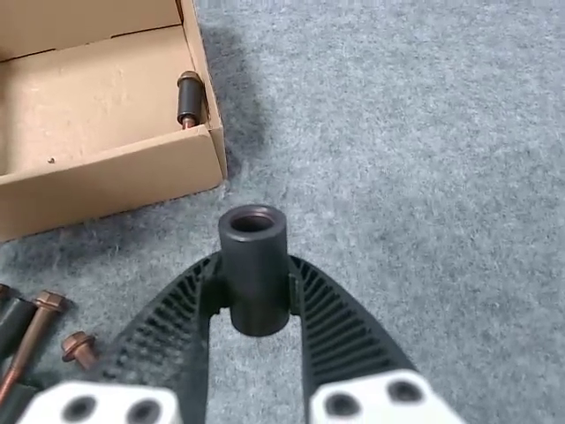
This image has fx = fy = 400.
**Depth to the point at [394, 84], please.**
30.8 cm.

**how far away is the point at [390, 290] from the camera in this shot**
24.9 cm.

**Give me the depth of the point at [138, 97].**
31.1 cm.

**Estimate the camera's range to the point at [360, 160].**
28.4 cm.

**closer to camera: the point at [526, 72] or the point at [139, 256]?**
The point at [139, 256].

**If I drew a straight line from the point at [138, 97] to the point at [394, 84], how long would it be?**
19.7 cm.

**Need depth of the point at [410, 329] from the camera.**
23.9 cm.

